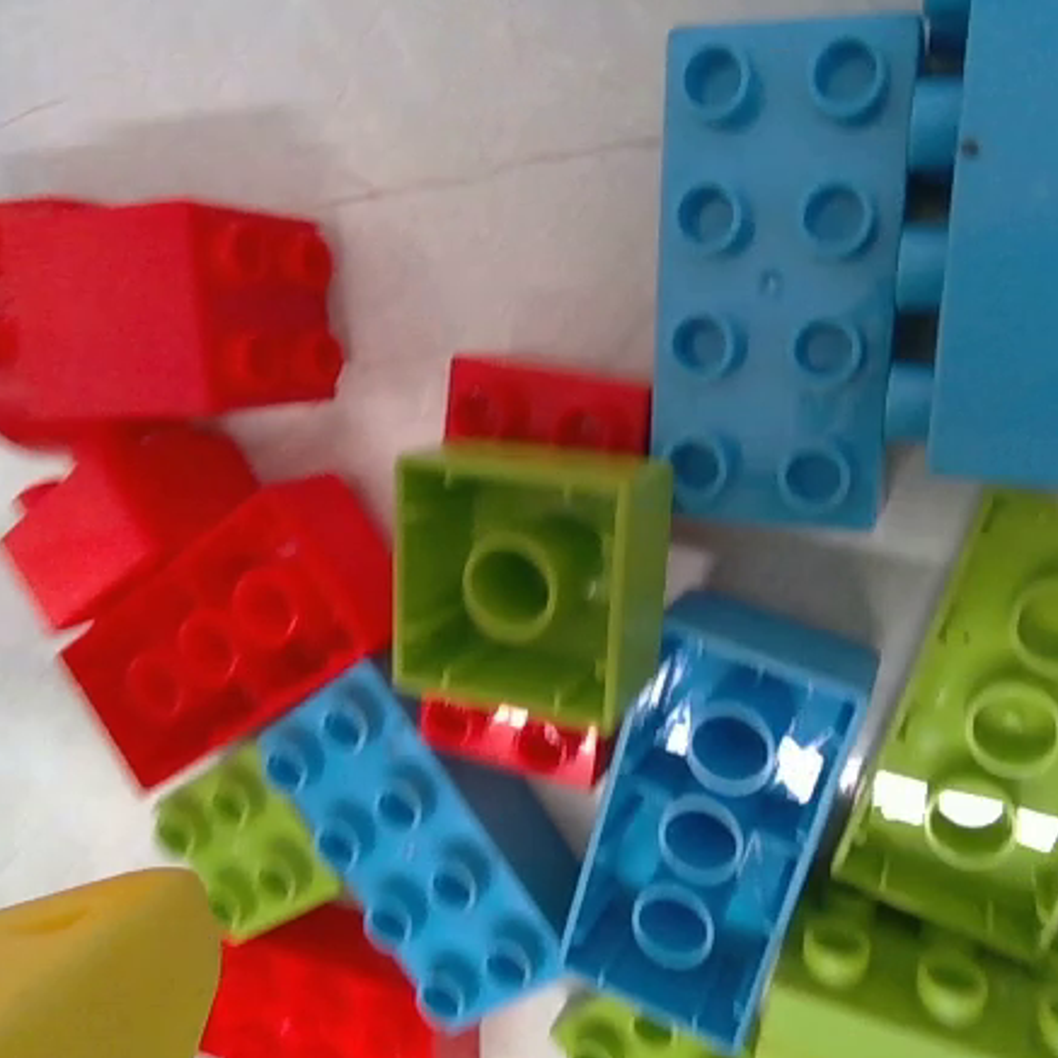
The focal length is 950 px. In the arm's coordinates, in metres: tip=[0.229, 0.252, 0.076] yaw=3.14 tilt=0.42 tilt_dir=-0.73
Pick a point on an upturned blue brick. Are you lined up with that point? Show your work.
Upturned blue brick: pixel (720, 819)
Spot straight below the gripper: (738, 741)
Offset right in the image ≈ -0.004 m
Offset up in the image ≈ -0.014 m
Image right, in the arm's axes = (cos(yaw), sin(yaw)) = (cos(3.14), sin(3.14)) = (-1.000, 0.002)
Image up, in the arm's axes = (-sin(yaw), cos(yaw)) = (-0.002, -1.000)
Move = offset right · image right + offset up · image up = -0.004 · (-1.000, 0.002) + (-0.014) · (-0.002, -1.000) = (0.004, 0.014) m
New position = tip + move = (0.229, 0.252) + (0.004, 0.014) = (0.233, 0.266) m
Length of the move = √(0.004² + 0.014²) = 0.015 m
Lined up (within 0.02 m)? 0.015 < 0.02, so yes
